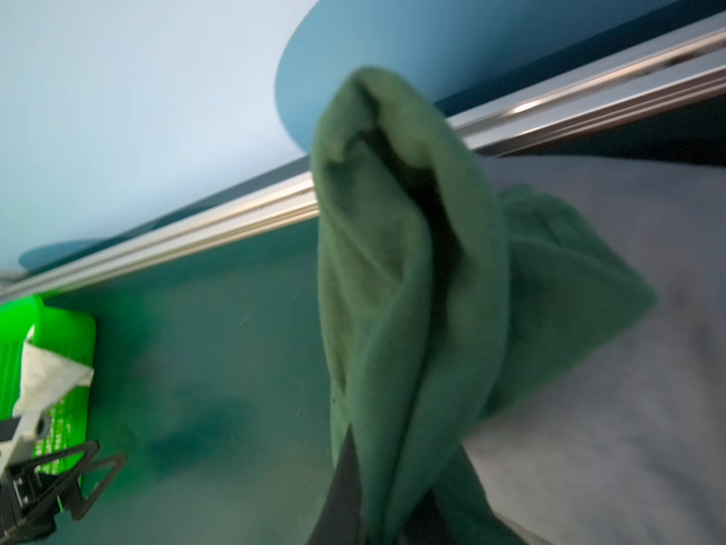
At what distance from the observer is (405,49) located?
7.51 inches

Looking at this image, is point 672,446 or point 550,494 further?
point 550,494

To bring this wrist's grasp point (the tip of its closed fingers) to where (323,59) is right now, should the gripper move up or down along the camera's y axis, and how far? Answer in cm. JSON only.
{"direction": "up", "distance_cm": 17.8}

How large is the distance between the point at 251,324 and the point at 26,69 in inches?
11.56

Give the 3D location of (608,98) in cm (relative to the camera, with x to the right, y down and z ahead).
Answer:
(14.3, -9.5, 17.1)

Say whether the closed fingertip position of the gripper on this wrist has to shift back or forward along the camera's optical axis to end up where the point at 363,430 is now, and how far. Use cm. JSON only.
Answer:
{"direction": "back", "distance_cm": 2.5}

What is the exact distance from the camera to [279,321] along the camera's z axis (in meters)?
0.386

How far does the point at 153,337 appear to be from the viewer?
0.513m

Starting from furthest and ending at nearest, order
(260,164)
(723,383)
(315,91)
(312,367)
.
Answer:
(312,367) → (260,164) → (315,91) → (723,383)

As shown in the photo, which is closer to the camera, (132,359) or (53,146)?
(53,146)

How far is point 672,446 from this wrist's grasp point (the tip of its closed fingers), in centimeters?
16.2

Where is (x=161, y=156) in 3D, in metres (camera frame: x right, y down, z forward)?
(-0.193, -0.104, 0.289)

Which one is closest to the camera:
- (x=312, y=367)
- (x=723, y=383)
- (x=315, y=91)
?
(x=723, y=383)

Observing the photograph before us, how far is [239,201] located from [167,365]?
0.314m

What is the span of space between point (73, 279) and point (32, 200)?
0.190 m

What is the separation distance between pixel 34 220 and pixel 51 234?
51 mm

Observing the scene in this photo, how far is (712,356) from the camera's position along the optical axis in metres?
0.140

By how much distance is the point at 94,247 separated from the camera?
0.501 metres

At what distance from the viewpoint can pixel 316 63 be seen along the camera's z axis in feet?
0.652

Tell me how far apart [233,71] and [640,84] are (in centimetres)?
24.8

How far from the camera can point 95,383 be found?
0.587 meters

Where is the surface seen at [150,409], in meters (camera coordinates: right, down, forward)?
(-0.333, 0.201, 0.495)

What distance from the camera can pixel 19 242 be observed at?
0.478m

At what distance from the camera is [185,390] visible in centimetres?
45.9

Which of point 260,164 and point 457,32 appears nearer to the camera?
point 457,32

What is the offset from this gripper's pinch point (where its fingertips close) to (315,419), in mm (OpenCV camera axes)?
(-52, 107, 251)

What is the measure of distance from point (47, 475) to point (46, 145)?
0.385 meters
